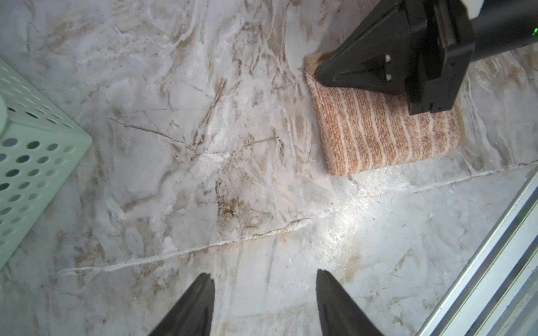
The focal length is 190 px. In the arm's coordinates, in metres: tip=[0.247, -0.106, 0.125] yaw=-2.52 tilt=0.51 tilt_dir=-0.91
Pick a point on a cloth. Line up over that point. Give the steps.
Cloth: at (387, 139)
Spot straight below the gripper: (268, 226)
Gap right in the image: about 0.125 m
Gap up in the image: about 0.087 m
Image right, in the arm's axes = (cos(yaw), sin(yaw)) = (cos(-2.52), sin(-2.52)) = (-0.813, -0.582)
Image up, in the arm's axes = (-sin(yaw), cos(yaw)) = (0.582, -0.813)
Move = gap right * image right + gap up * image up = 0.125 * (-0.813, -0.582) + 0.087 * (0.582, -0.813) = (-0.051, -0.143) m
Target = tip + move = (0.247, -0.106) + (-0.051, -0.143) = (0.196, -0.249) m
Distance to move = sqrt((-0.051)^2 + (-0.143)^2) = 0.152 m
Lined up before moving (within 0.02 m)? 0.152 >= 0.02, so no
